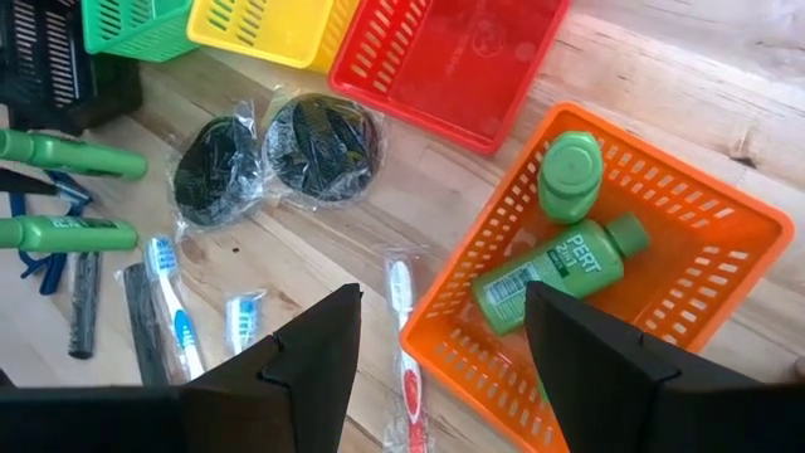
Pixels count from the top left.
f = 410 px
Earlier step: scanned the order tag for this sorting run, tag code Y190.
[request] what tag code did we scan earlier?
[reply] The scanned tag code was Y190.
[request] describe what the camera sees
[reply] A wooden table with colored plastic baskets, green bottles, wrapped toothbrushes and other small items, with black gripper fingers at the bottom edge.
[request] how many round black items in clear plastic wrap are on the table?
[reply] two
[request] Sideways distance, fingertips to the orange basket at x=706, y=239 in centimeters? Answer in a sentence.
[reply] It comes to 14.5 cm right.
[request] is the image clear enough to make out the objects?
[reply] Yes, it's a little soft but the lighting is decent and the main objects are easy to make out.
